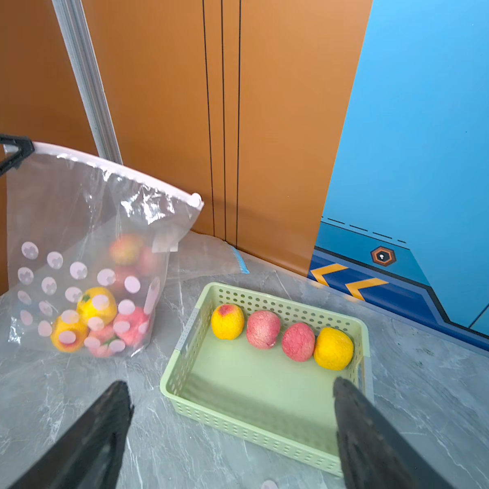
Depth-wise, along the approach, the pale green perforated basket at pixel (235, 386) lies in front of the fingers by 26 cm.
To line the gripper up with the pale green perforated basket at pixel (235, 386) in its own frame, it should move 1 cm right and 34 cm down.
